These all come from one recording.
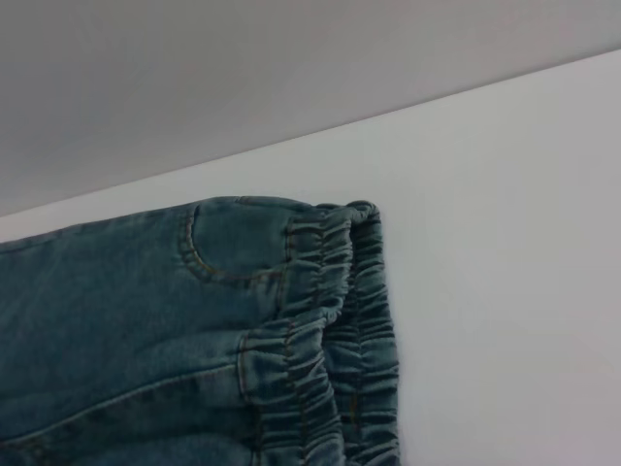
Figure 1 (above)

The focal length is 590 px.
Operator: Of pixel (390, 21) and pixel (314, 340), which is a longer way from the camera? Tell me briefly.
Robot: Pixel (390, 21).
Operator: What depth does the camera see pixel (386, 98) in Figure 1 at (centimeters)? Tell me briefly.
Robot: About 40.7 cm.
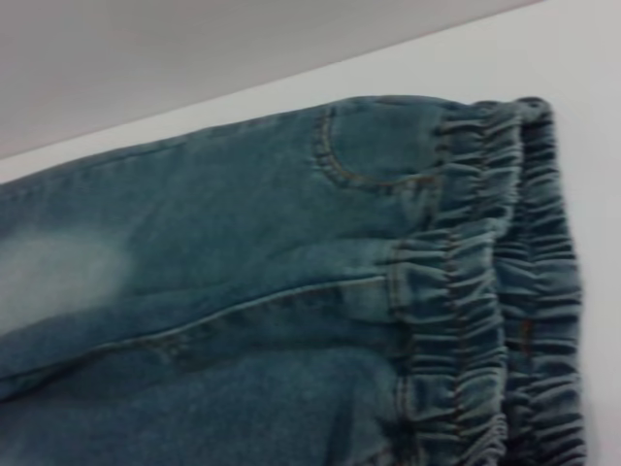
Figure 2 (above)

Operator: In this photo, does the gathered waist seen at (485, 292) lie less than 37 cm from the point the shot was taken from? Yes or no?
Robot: yes
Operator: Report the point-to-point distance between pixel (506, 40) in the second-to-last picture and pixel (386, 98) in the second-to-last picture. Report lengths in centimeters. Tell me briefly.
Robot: Roughly 8.3 cm.
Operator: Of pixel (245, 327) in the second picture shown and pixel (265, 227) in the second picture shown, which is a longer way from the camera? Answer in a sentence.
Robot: Pixel (265, 227) in the second picture shown is farther.
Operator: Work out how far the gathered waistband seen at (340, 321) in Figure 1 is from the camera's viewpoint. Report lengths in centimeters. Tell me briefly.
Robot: About 31.3 cm from the camera.
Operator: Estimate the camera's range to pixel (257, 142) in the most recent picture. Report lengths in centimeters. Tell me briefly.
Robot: Roughly 38.0 cm.
